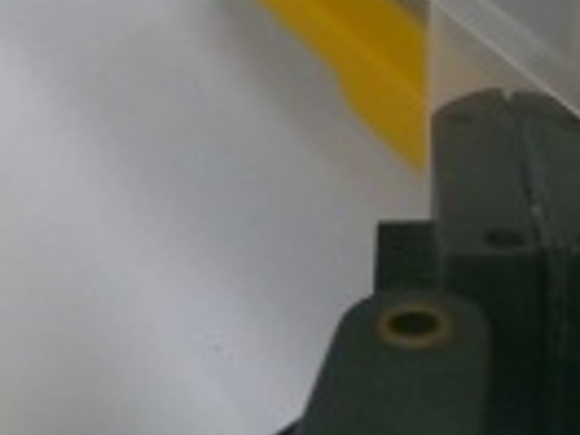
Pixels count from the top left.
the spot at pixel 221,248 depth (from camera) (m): 0.205
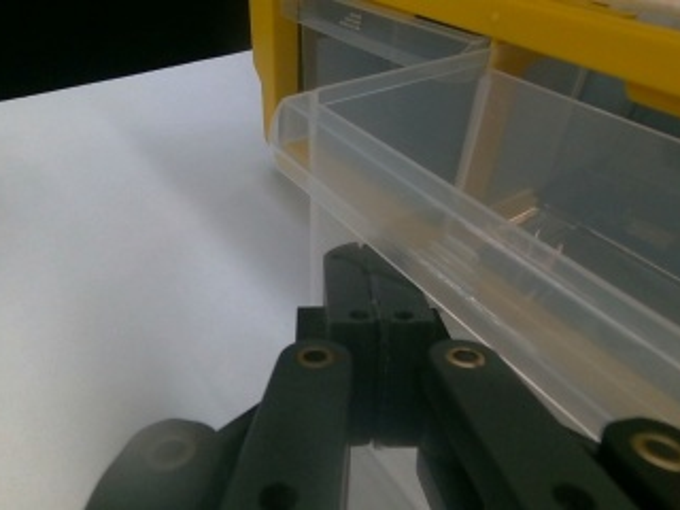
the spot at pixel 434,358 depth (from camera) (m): 0.070
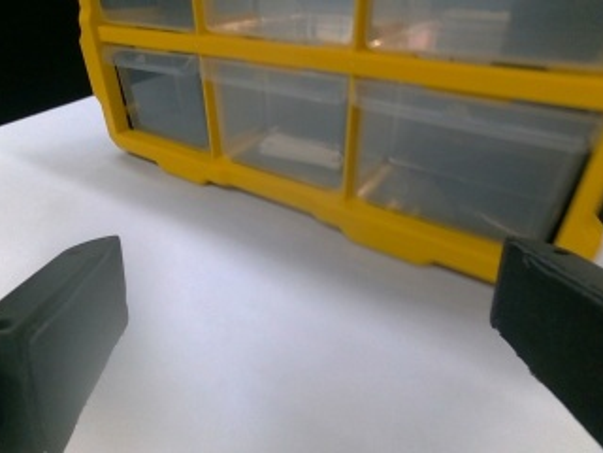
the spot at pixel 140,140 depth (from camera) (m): 0.370
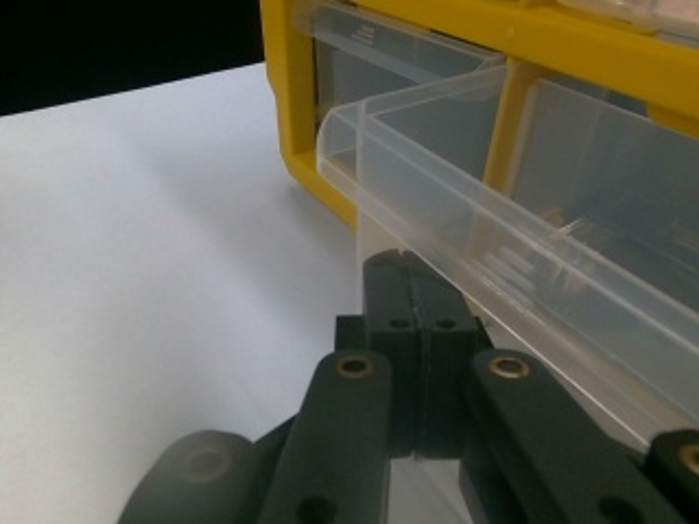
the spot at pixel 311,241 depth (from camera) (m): 0.241
